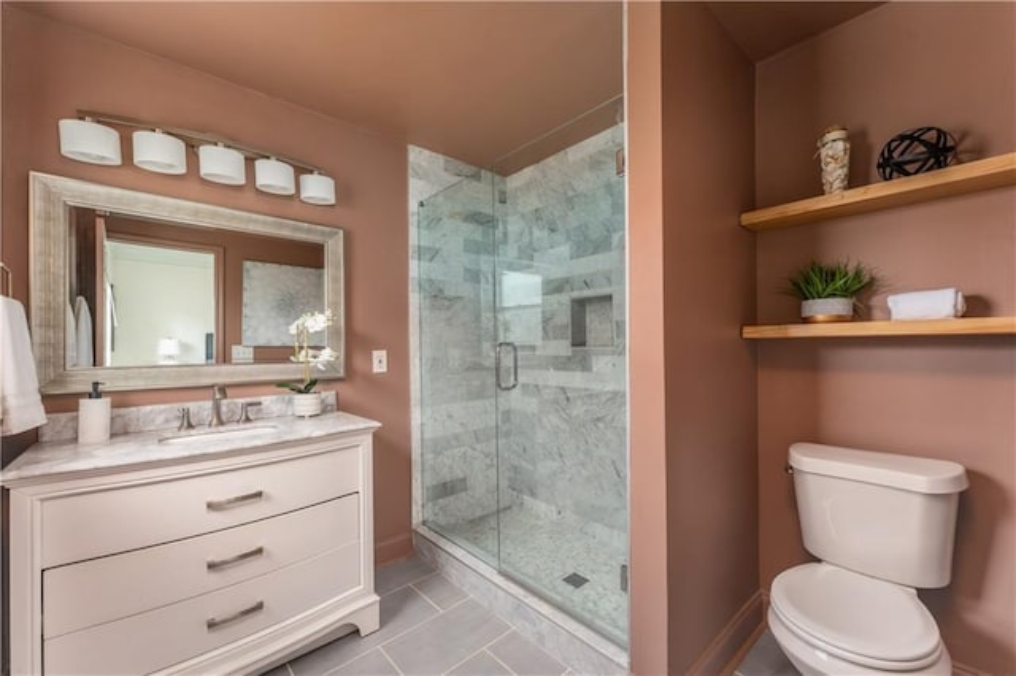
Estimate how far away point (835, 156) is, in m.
1.478
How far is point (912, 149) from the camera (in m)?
1.342
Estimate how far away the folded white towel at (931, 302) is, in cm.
129.6
